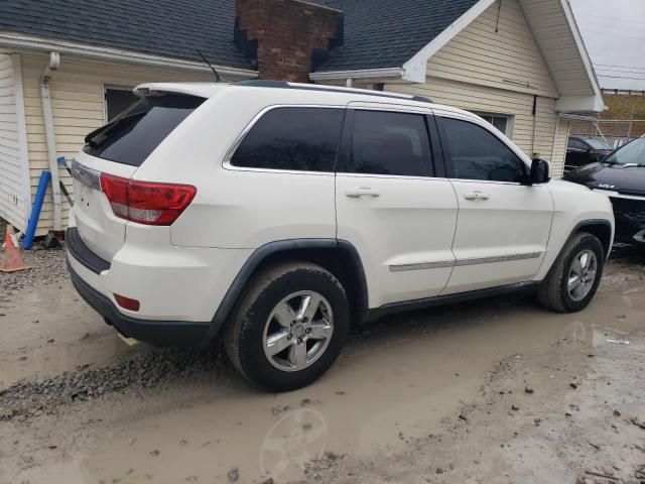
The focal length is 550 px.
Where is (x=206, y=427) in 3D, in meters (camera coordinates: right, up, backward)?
(-0.67, -1.07, -3.16)

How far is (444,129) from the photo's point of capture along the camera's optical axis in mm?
4141

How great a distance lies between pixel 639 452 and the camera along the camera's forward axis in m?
3.06

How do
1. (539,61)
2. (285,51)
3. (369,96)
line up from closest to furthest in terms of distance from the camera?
1. (369,96)
2. (285,51)
3. (539,61)

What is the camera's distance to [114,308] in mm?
3039

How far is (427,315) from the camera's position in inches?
201

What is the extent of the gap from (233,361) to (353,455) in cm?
91

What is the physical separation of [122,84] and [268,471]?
6707mm

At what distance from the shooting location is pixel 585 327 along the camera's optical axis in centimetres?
503

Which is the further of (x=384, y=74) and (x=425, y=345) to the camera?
(x=384, y=74)

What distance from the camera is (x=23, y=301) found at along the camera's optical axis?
5.16 metres

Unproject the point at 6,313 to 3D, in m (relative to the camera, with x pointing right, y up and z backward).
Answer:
(-2.80, -0.63, -4.86)

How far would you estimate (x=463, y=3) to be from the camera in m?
9.34

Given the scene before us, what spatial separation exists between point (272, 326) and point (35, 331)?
7.57ft

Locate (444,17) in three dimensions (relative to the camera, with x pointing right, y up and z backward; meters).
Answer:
(2.06, 3.77, -9.20)

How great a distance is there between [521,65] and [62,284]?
9805 mm

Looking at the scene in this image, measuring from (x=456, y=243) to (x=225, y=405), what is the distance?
2.03 metres

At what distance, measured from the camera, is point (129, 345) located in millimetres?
4117

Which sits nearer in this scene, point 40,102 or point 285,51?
point 40,102

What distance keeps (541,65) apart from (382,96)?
9505mm

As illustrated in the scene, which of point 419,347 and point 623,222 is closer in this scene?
point 419,347

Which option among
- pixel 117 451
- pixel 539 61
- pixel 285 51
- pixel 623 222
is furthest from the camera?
pixel 539 61

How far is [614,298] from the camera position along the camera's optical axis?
5.93 m
